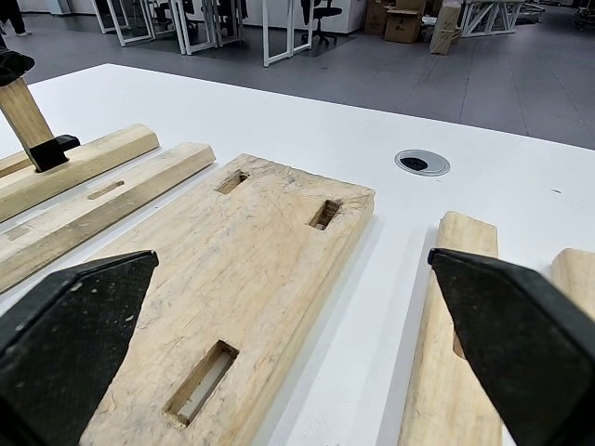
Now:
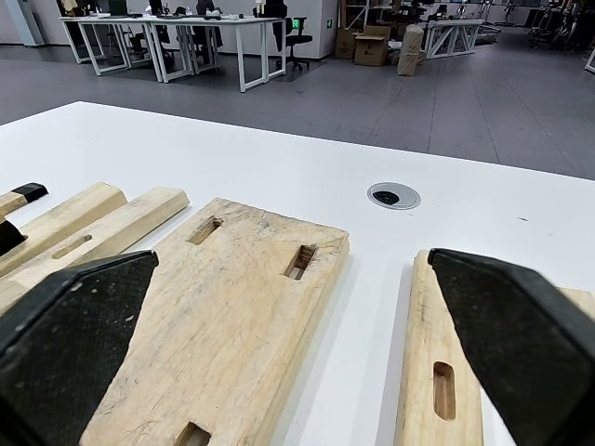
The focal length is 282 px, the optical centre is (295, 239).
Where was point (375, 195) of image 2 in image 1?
[402, 161]
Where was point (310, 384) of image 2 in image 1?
[331, 324]
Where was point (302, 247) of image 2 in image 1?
[327, 202]
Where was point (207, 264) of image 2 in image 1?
[235, 211]
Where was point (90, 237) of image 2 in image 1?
[122, 182]
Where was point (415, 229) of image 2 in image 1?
[442, 195]
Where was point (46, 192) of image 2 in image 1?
[79, 144]
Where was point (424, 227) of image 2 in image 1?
[452, 193]
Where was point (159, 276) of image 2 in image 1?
[189, 219]
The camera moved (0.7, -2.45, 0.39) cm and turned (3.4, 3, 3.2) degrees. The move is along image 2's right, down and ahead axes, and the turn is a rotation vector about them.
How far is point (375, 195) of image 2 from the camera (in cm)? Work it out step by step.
Match in image 1: (402, 161)
Lens distortion: small
Corrected for the turn = (402, 161) rotated by (-3.4, -3, -3.2) degrees = (380, 175)
Disparity in y = 175 − 195 = -20 px
Pixels from centre = 175 − 239 = -64 px
Depth = (focal length × move down − pixels from centre × move ahead) / disparity = (282 × (-2.45) − (-64) × 0.39) / (-20) = (-690.9 − (-24.96)) / (-20) = -665.94 / (-20) = 33.3 cm
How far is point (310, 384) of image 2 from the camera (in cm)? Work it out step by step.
Match in image 1: (331, 324)
Lens distortion: small
Corrected for the turn = (331, 324) rotated by (-3.4, -3, -3.2) degrees = (322, 340)
Disparity in y = 340 − 384 = -44 px
Pixels from centre = 340 − 239 = 101 px
Depth = (focal length × move down − pixels from centre × move ahead) / disparity = (282 × (-2.45) − 101 × 0.39) / (-44) = (-690.9 − 39.39) / (-44) = -730.29 / (-44) = 16.6 cm
